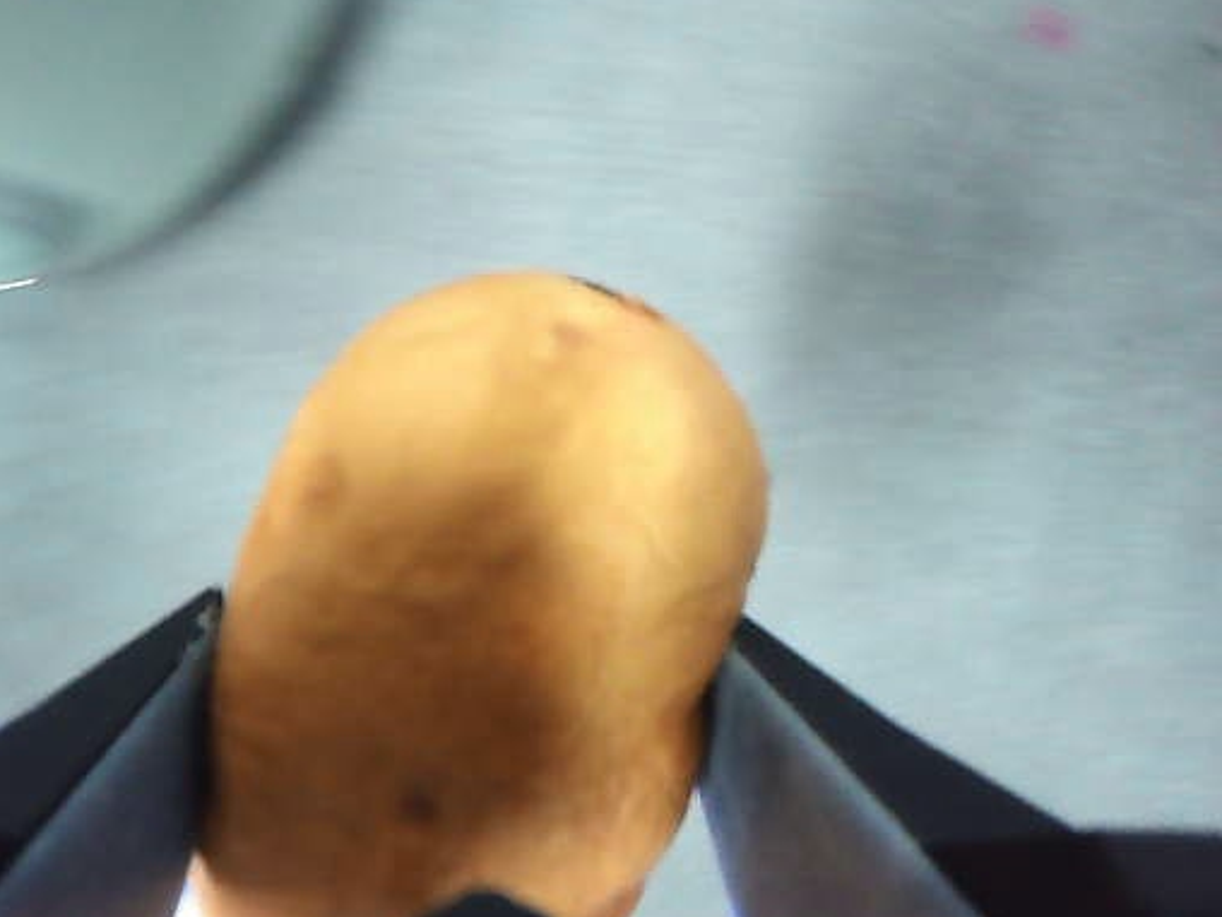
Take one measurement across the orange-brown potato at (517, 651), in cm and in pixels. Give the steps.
True size ≈ 4.7 cm
Opposite edges: (237, 573), (698, 702)
Size in pixels = √((698 - 237)² + (702 - 573)²) = 479 px
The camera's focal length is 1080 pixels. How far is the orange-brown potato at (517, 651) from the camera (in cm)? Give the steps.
Depth = focal length · true size / size in pixels = 1080 · 4.7 / 479 = 10.6 cm
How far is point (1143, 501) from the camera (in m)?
0.260
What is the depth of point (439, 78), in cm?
31.9
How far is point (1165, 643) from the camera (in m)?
0.257
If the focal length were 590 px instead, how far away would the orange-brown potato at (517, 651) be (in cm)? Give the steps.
Depth = focal length · true size / size in pixels = 590 · 4.7 / 479 = 5.8 cm
